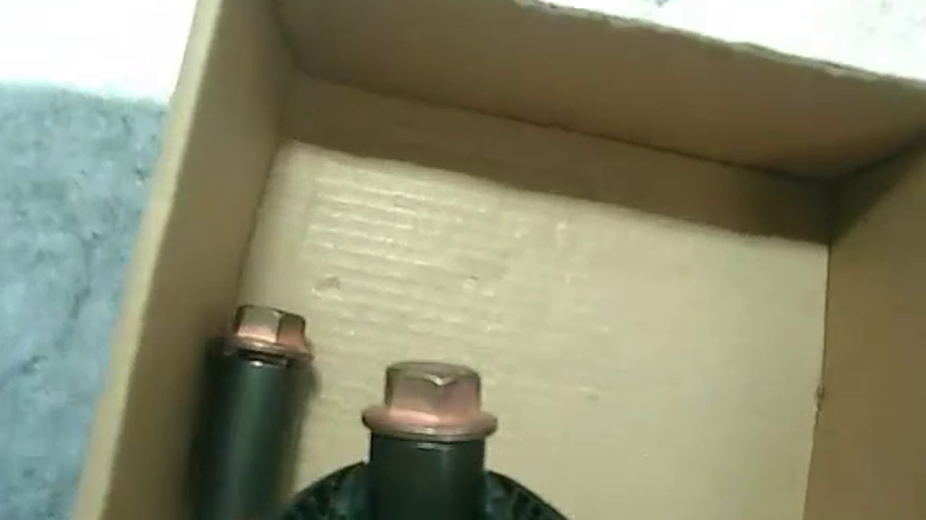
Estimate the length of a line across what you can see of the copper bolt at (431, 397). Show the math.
Real span ≈ 1.2 cm
Edge pixels: (428, 438), (435, 363)
Apparent span = sqrt((435 - 428)^2 + (438 - 363)^2) = 75 px
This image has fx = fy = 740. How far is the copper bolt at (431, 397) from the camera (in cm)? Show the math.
Depth = focal length * real span / apparent span = 740 * 1.2 / 75 = 11.8 cm
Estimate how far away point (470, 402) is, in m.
0.116
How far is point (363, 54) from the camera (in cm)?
16.4
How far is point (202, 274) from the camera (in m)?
0.146
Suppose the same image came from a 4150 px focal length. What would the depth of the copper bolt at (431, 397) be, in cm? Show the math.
Depth = focal length * real span / apparent span = 4150 * 1.2 / 75 = 66.4 cm
